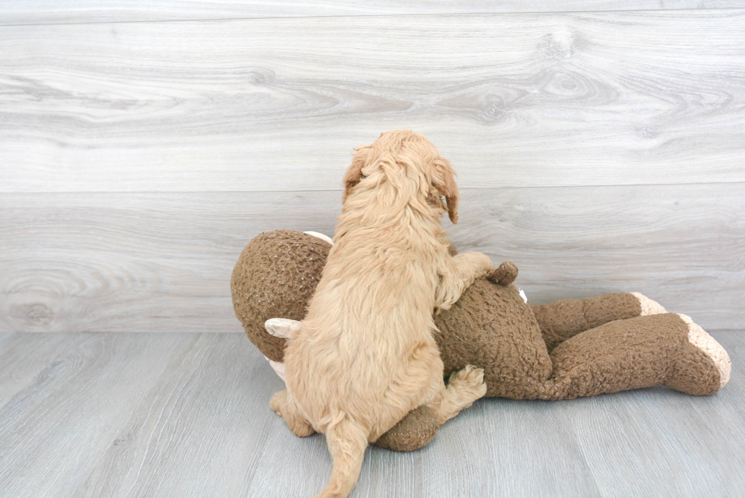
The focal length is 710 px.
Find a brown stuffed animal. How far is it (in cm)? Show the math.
Location: (496, 333)
Edges: (234, 291), (728, 371)
Size in pixels = √((728 - 234)² + (371 - 291)²) = 500 px
True size ≈ 58.0 cm
Depth = focal length · true size / size in pixels = 710 · 58.0 / 500 = 82.4 cm
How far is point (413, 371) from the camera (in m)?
0.743
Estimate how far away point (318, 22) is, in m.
0.915
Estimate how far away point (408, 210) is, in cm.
75.9
